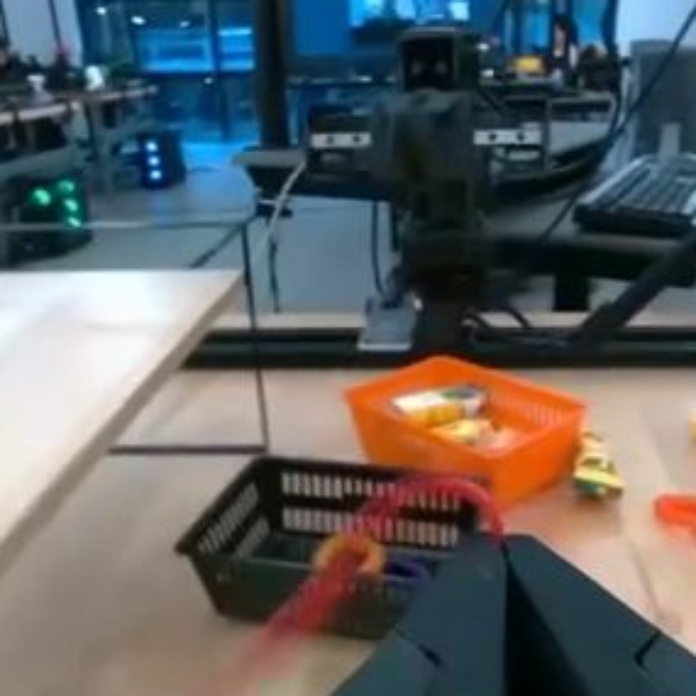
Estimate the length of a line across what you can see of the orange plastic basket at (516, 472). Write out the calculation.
Physical span ≈ 17.5 cm
Edges: (351, 390), (571, 462)
Span in the image = √((571 − 351)² + (462 − 390)²) = 231 px
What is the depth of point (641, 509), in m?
0.554
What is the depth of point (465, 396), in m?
0.626
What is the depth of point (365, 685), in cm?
6.6
